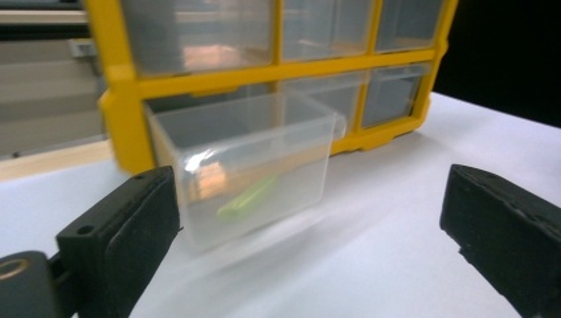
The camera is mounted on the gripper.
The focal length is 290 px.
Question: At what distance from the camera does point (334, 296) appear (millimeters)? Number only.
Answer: 194

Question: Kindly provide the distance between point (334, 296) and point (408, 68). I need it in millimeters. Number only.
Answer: 290

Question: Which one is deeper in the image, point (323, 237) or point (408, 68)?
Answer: point (408, 68)

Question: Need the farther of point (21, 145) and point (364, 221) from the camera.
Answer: point (21, 145)

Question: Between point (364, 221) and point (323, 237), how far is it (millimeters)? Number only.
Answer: 46

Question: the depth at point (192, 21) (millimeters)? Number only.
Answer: 206

